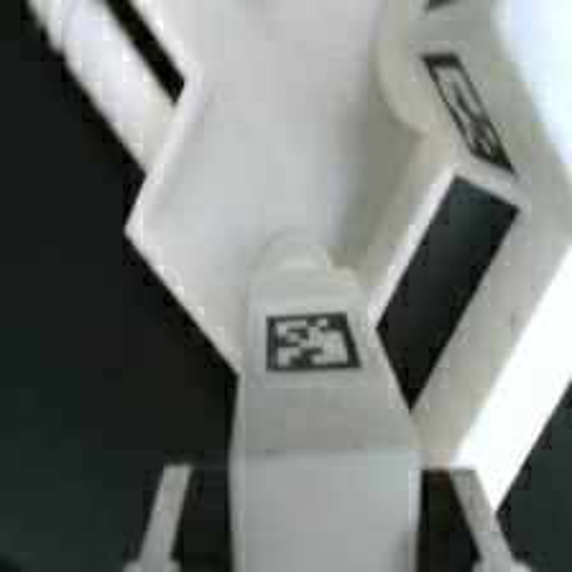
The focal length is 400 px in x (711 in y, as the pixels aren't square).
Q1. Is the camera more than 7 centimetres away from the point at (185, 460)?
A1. Yep

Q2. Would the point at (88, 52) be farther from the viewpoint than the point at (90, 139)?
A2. Nope

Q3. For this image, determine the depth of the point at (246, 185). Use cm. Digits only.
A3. 14.8

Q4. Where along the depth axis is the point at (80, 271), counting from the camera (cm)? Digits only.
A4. 15.1

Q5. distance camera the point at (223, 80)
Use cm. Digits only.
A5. 14.2

